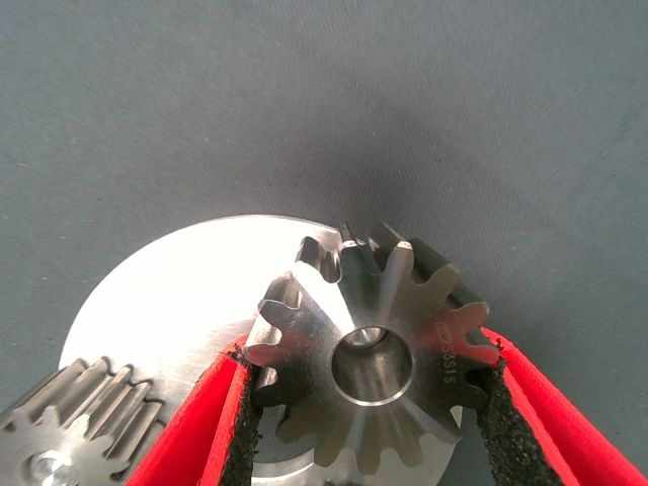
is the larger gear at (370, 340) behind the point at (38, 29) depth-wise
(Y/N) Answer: N
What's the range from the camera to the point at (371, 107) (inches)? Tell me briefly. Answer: The distance from the camera to the point at (371, 107) is 4.6 inches.
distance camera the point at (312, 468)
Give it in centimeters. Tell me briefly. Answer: The distance from the camera to the point at (312, 468) is 13.7 centimeters.
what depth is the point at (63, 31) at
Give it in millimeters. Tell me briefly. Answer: The estimated depth of the point at (63, 31) from the camera is 108 millimeters.
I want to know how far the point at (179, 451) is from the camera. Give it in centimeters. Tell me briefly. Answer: The point at (179, 451) appears at a camera distance of 6.1 centimeters.
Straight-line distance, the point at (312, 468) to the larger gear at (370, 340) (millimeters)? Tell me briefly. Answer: As the crow flies, the point at (312, 468) to the larger gear at (370, 340) is 82 millimeters.
